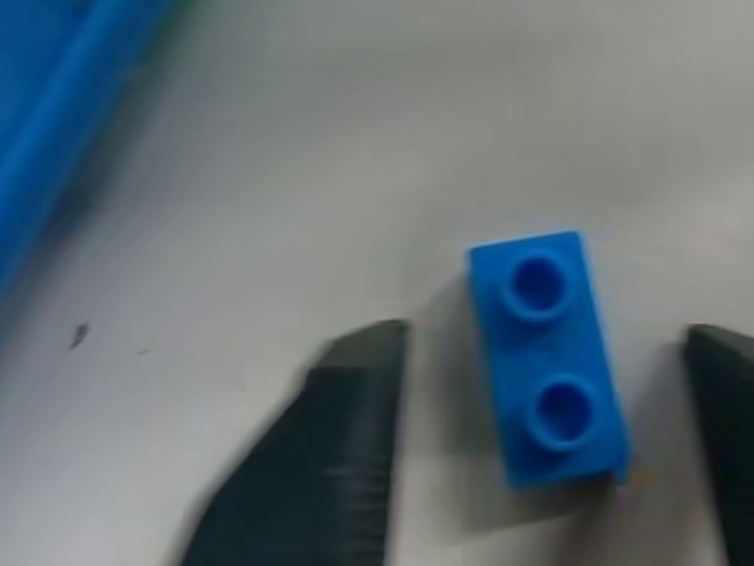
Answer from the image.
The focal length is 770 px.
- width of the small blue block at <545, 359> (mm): 15
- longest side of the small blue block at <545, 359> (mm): 32
